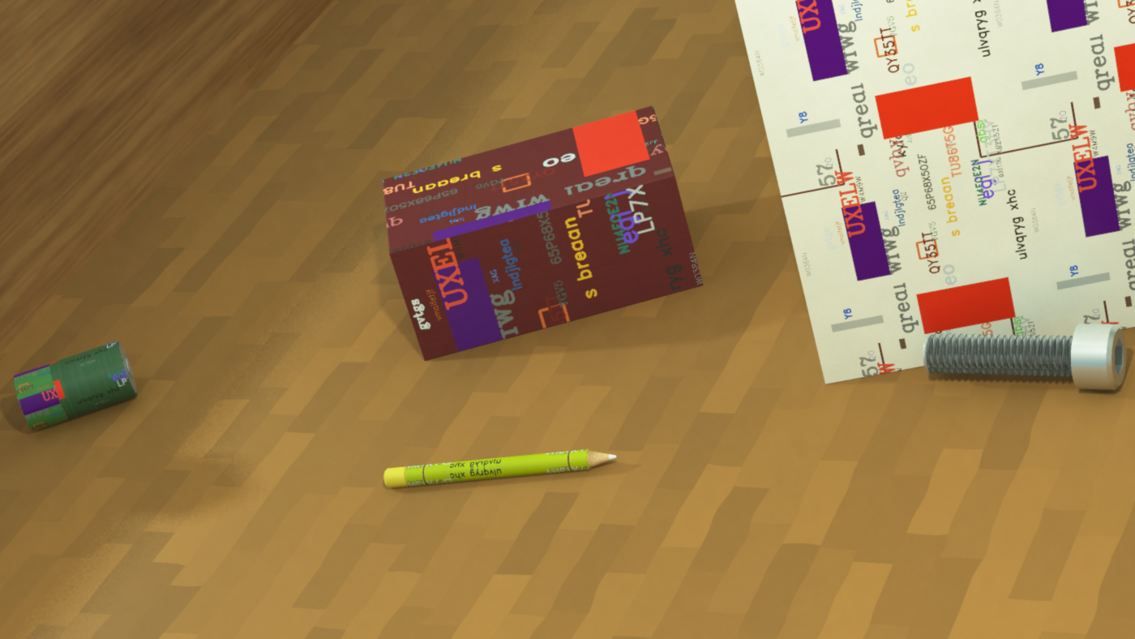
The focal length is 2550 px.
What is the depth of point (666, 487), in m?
1.230
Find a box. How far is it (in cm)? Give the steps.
Pixel: (538, 233)
Edges: (396, 272), (680, 194)
Span in pixels = sqrt((680 - 396)^2 + (272 - 194)^2) = 295 px
Physical span: about 15.6 cm
Distance from the camera = focal length * physical span / span in pixels = 2550 * 15.6 / 295 = 134.8 cm
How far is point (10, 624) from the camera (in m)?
1.270
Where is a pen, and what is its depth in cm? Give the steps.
Pixel: (494, 468)
Edges: (384, 478), (616, 456)
Span in pixels = sqrt((616 - 384)^2 + (478 - 456)^2) = 233 px
Physical span: about 12.0 cm
Distance from the camera = focal length * physical span / span in pixels = 2550 * 12.0 / 233 = 131.3 cm
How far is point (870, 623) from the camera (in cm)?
110.6
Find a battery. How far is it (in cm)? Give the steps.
Pixel: (74, 385)
Edges: (19, 404), (130, 367)
Span in pixels = sqrt((130 - 19)^2 + (404 - 367)^2) = 117 px
Physical span: about 6.4 cm
Distance from the camera = focal length * physical span / span in pixels = 2550 * 6.4 / 117 = 139.5 cm
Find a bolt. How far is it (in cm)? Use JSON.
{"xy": [1034, 355], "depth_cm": 121.1}
